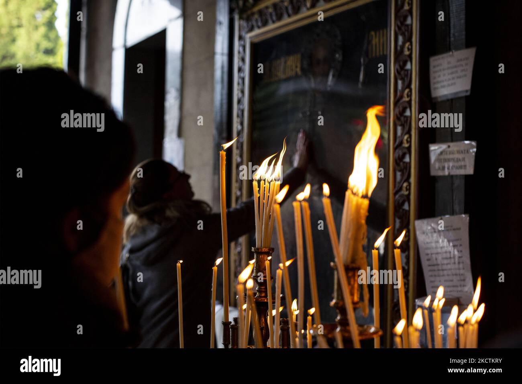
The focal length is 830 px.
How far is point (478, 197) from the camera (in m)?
2.449
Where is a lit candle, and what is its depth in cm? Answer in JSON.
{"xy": [224, 223], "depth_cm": 131.8}
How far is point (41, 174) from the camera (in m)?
1.166
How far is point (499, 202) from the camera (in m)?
2.449
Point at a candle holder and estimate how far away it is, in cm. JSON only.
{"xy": [261, 290], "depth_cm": 143.2}
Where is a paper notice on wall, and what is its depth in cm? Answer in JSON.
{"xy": [446, 255], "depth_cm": 248.1}
